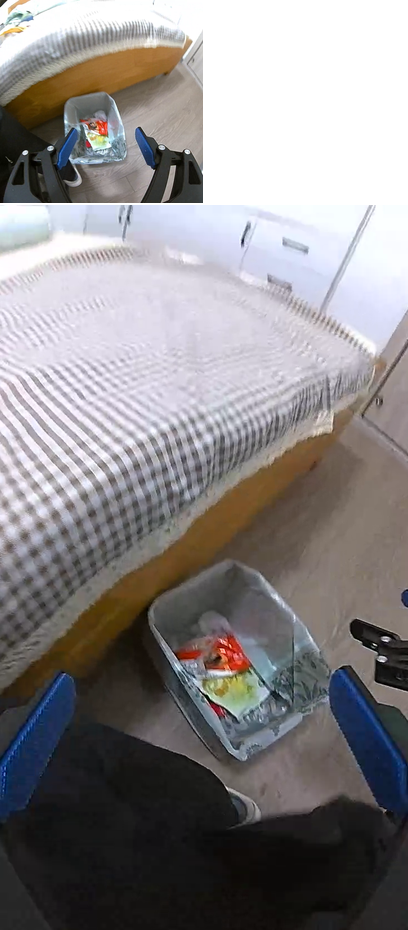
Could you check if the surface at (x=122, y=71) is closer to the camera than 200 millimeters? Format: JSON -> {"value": false}
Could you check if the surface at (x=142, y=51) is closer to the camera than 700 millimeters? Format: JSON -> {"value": true}
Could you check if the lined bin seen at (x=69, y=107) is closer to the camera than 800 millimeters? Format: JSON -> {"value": true}
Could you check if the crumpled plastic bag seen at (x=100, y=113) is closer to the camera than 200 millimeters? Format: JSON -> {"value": false}
